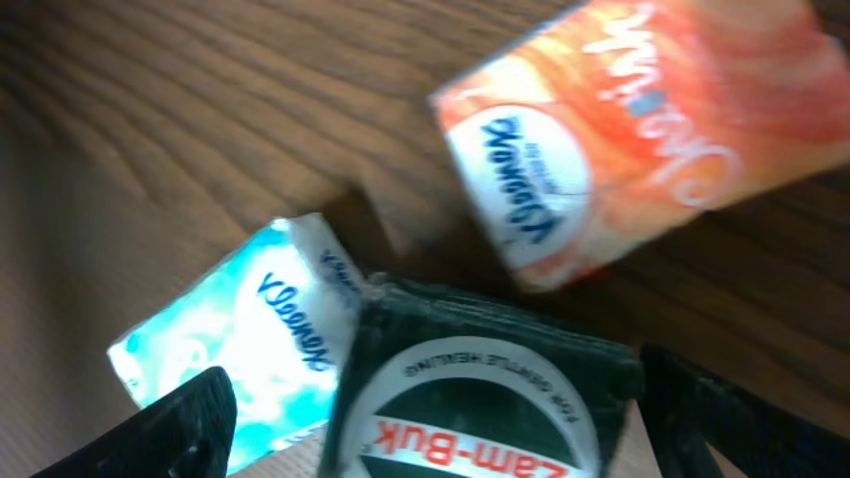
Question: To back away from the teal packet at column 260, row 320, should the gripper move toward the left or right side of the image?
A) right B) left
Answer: A

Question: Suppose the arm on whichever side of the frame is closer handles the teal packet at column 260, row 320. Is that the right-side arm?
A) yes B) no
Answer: B

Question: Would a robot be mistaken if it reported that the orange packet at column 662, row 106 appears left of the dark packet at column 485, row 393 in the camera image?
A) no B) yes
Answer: B

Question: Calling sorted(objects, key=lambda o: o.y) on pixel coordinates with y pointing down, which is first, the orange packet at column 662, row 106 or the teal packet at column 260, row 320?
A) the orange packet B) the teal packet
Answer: A

